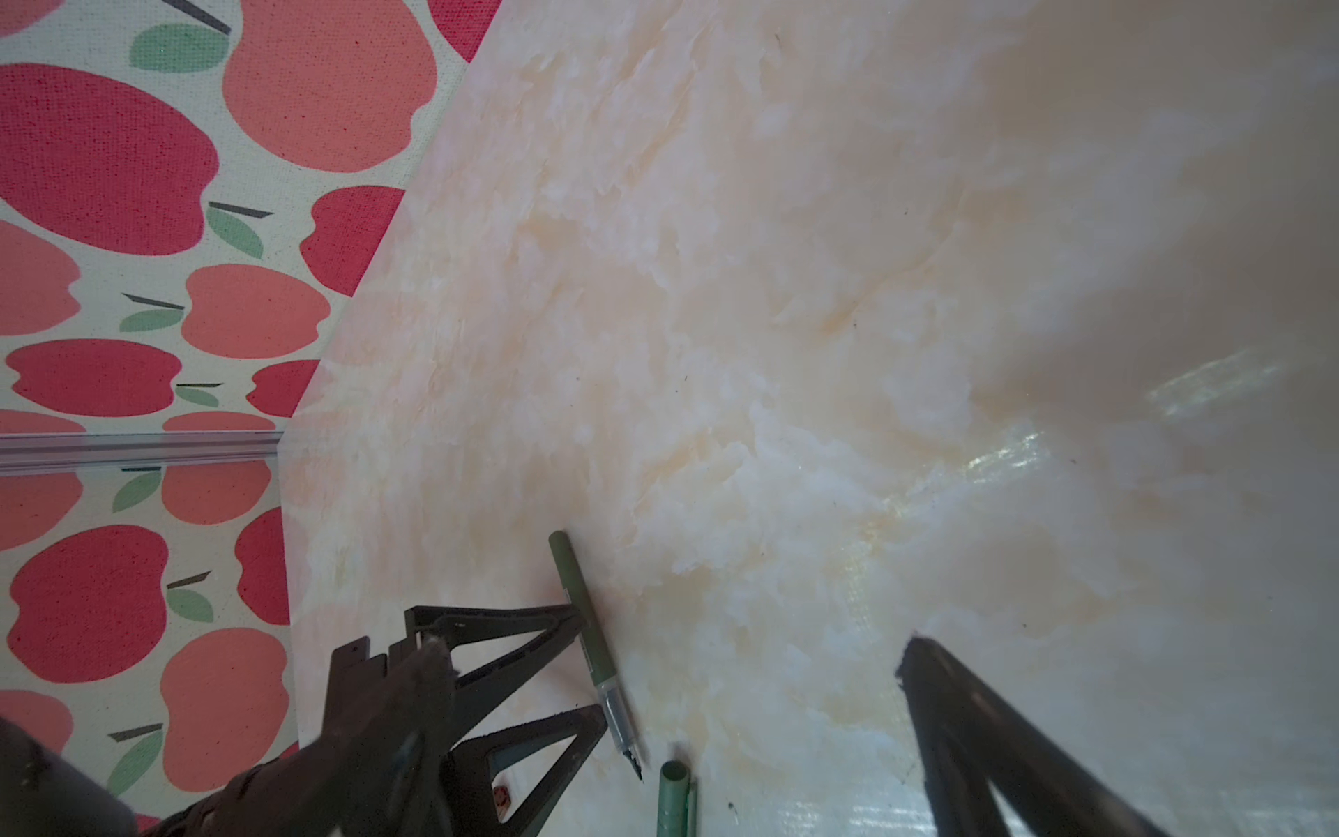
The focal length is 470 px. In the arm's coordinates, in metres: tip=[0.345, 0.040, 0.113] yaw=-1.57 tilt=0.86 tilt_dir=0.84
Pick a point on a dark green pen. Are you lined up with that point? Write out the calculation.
Dark green pen: at (593, 640)
Going straight down, the gripper lands at: (852, 559)
Gap right in the image ≈ -0.139 m
Gap up in the image ≈ -0.061 m
Image right, in the arm's axes = (cos(yaw), sin(yaw)) = (cos(-1.57), sin(-1.57)) = (0.001, -1.000)
Image up, in the arm's axes = (-sin(yaw), cos(yaw)) = (1.000, 0.001)
Move = gap right × image right + gap up × image up = -0.139 × (0.001, -1.000) + (-0.061) × (1.000, 0.001) = (-0.061, 0.139) m
Target = tip + move = (0.345, 0.040) + (-0.061, 0.139) = (0.284, 0.179) m
Distance to move = √((-0.061)² + 0.139²) = 0.152 m
Lined up (within 0.02 m)? 0.152 ≥ 0.02, so no
